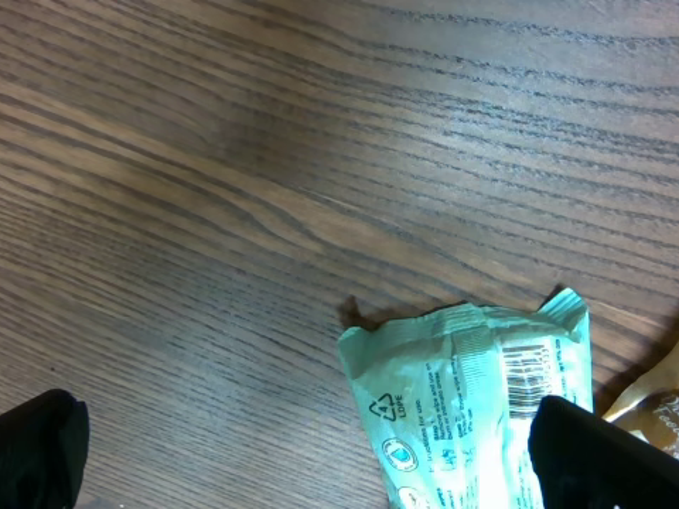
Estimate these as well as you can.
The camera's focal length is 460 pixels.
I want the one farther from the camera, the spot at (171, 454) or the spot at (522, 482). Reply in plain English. When the spot at (171, 454) and the spot at (522, 482) are compared by camera distance, the farther is the spot at (171, 454).
